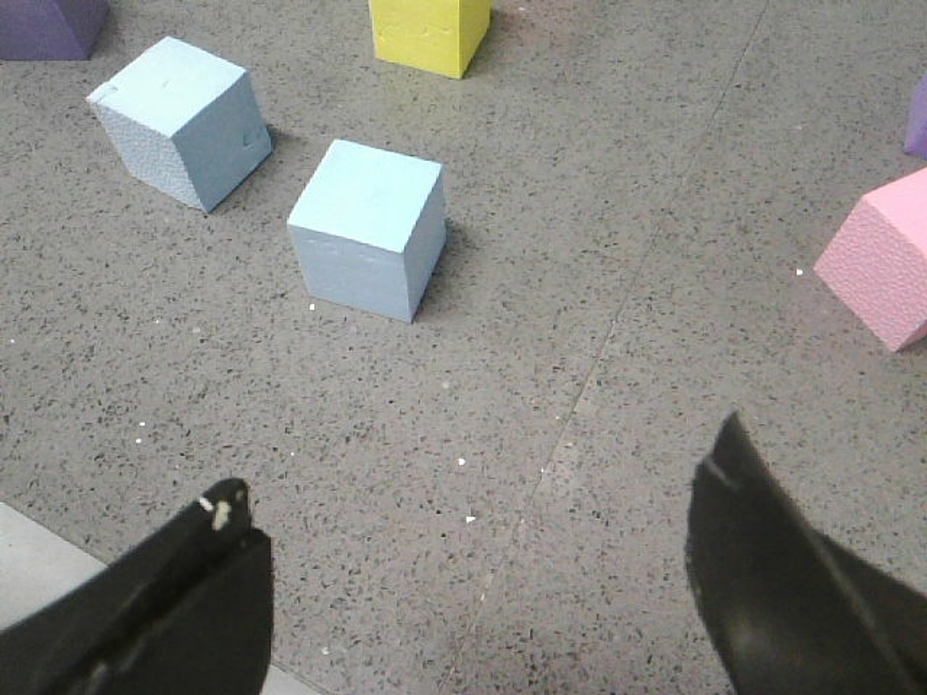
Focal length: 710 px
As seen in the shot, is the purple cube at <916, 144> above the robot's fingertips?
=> Yes.
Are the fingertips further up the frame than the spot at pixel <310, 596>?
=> Yes.
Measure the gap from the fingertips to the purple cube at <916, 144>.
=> 442 mm.
